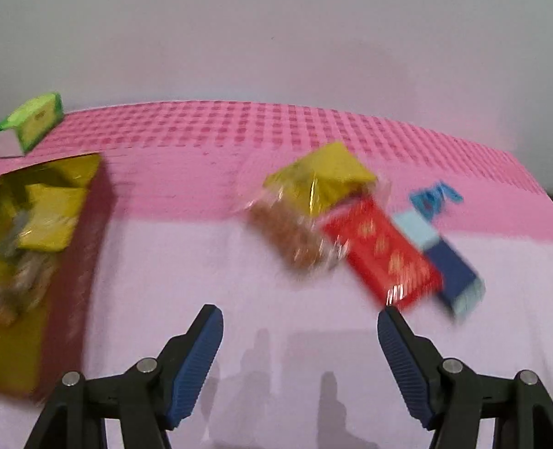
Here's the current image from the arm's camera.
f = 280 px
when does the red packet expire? i can't tell its expiry date from the photo.
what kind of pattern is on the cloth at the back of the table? it has a small red and white checked pattern.
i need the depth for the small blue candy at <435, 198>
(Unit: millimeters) 286
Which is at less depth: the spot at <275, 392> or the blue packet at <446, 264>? spot at <275, 392>
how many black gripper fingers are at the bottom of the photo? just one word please two
